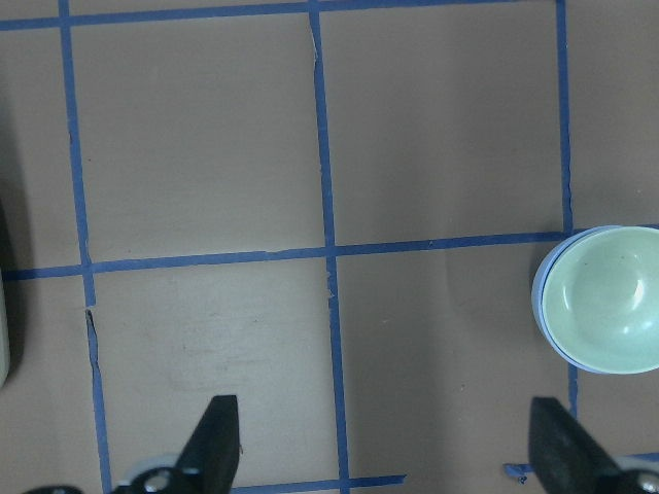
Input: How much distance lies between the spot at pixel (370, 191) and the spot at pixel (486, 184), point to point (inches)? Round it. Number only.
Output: 5
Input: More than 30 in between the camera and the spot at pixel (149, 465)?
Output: No
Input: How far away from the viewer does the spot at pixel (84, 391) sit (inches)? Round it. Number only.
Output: 19
